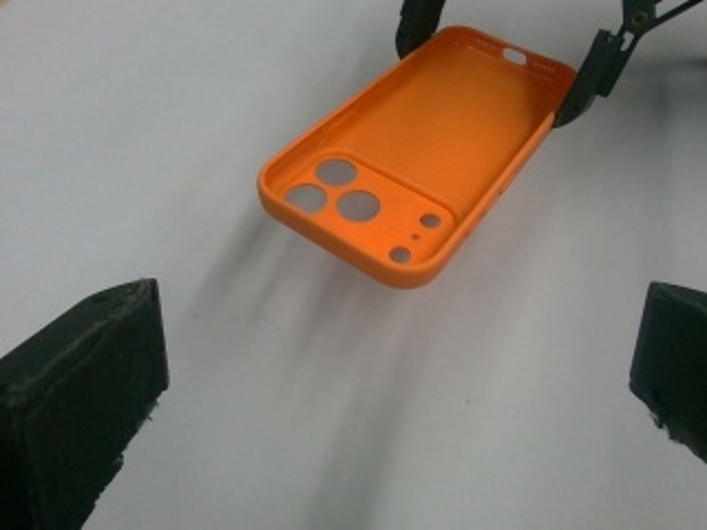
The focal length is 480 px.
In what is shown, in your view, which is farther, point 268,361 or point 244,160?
point 244,160

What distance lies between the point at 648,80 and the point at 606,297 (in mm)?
191

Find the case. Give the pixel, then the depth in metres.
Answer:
[407,166], 0.193 metres

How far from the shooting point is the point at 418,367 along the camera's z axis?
0.698 feet

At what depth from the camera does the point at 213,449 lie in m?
0.190

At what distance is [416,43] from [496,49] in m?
0.042

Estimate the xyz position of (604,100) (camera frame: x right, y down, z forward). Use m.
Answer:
(0.168, -0.110, 0.318)

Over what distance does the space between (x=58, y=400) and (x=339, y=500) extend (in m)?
0.146

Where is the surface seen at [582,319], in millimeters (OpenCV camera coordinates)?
(110, 26, 229)

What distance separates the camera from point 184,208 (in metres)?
0.253

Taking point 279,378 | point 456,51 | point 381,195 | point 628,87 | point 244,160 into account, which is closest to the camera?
point 381,195

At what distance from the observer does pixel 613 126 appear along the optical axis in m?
0.304

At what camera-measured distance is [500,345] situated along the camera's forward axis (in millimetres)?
220

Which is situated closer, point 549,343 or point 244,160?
point 549,343

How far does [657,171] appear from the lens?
0.286 meters

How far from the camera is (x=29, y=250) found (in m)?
0.235

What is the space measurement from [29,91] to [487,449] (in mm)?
331

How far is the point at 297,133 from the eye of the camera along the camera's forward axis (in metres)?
0.287
